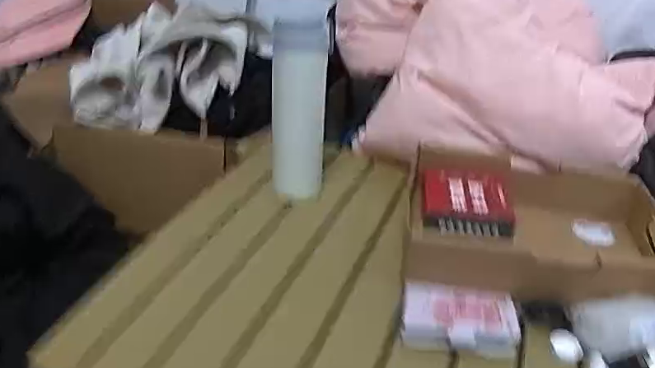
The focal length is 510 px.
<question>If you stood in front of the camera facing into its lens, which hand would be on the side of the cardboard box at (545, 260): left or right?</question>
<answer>left</answer>
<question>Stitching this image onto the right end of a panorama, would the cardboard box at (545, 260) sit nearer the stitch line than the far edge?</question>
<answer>no</answer>
